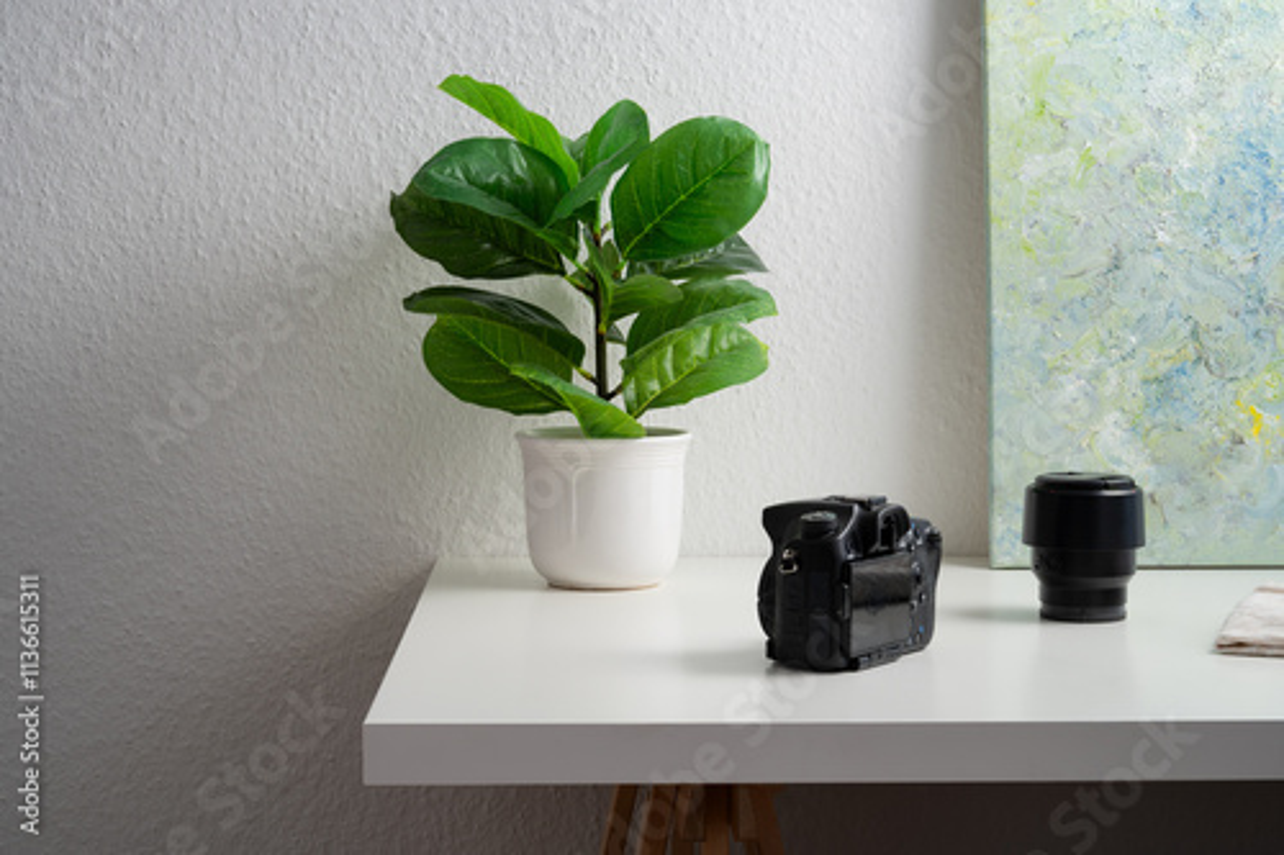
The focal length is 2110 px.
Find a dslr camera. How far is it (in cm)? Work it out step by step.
Pixel: (848, 584)
Endpoints: (761, 620), (938, 543)
Apparent size = √((938 − 761)² + (620 − 543)²) = 193 px
Physical size ≈ 13.3 cm
Depth = focal length × physical size / apparent size = 2110 × 13.3 / 193 = 145.4 cm
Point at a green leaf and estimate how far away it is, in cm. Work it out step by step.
Pixel: (486, 209)
Endpoints: (394, 196), (573, 224)
Apparent size = √((573 − 394)² + (224 − 196)²) = 181 px
Physical size ≈ 14.7 cm
Depth = focal length × physical size / apparent size = 2110 × 14.7 / 181 = 171.4 cm
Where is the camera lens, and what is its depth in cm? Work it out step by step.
Pixel: (1084, 543)
Endpoints: (1082, 473), (1084, 622)
Apparent size = √((1084 − 1082)² + (622 − 473)²) = 149 px
Physical size ≈ 11.2 cm
Depth = focal length × physical size / apparent size = 2110 × 11.2 / 149 = 158.6 cm
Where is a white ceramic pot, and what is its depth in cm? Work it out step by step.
Pixel: (604, 507)
Endpoints: (527, 483), (681, 527)
Apparent size = √((681 − 527)² + (527 − 483)²) = 160 px
Physical size ≈ 13.2 cm
Depth = focal length × physical size / apparent size = 2110 × 13.2 / 160 = 174.1 cm
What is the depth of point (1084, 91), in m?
1.847
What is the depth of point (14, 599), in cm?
188.7
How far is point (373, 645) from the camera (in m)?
1.914
